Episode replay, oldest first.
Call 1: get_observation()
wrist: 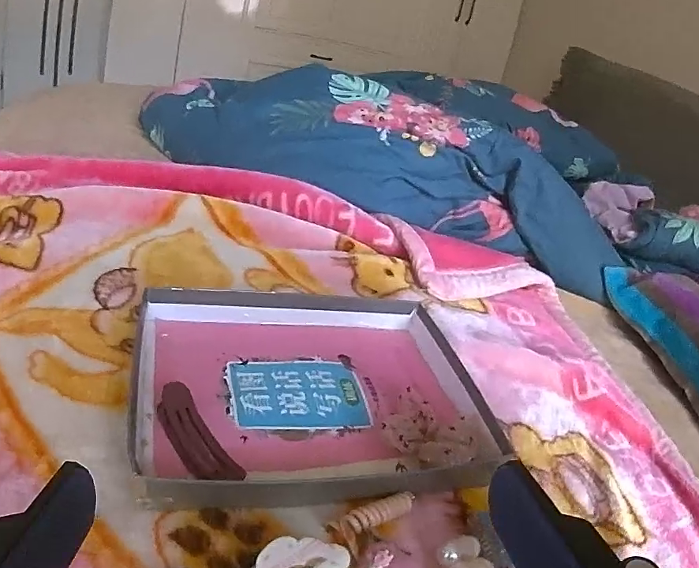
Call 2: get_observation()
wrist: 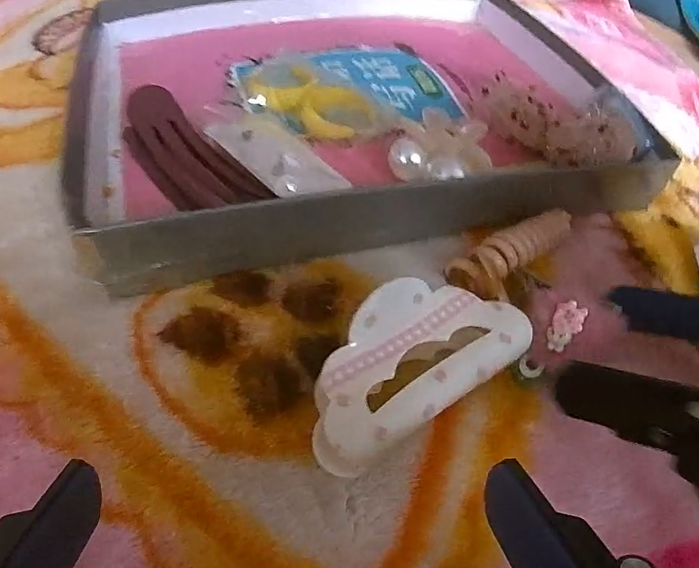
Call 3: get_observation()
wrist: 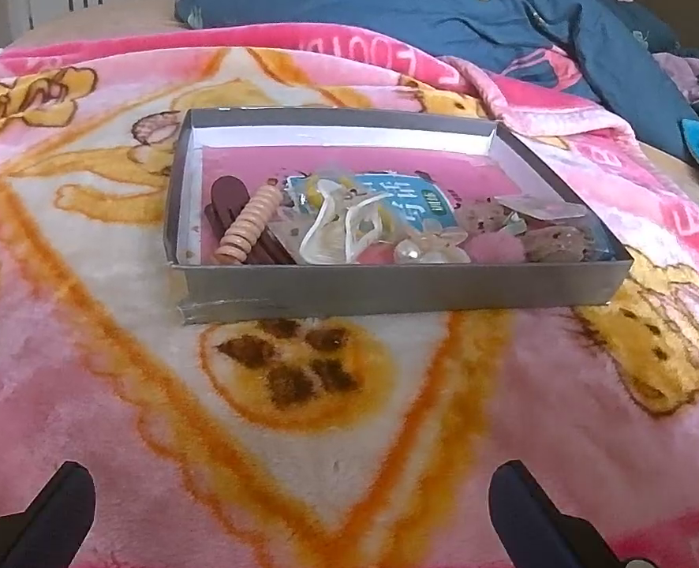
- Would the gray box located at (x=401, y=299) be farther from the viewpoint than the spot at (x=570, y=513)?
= Yes.
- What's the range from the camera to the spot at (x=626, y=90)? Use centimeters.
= 65
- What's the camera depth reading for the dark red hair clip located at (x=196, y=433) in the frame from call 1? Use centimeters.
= 35
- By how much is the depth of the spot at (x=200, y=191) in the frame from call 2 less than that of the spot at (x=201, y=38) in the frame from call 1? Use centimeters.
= 215
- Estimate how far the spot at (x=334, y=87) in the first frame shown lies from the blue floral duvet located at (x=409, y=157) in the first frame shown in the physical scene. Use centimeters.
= 20
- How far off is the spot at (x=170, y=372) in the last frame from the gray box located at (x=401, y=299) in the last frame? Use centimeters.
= 13
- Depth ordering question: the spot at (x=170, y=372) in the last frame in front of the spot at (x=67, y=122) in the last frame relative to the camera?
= Yes.
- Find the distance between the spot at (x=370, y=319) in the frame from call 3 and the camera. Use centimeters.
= 27
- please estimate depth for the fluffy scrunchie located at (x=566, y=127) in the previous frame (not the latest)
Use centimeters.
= 22
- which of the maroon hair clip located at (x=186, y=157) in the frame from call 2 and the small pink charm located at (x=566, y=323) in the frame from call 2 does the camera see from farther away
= maroon hair clip
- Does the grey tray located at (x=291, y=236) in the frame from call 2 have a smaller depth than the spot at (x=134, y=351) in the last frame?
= Yes.
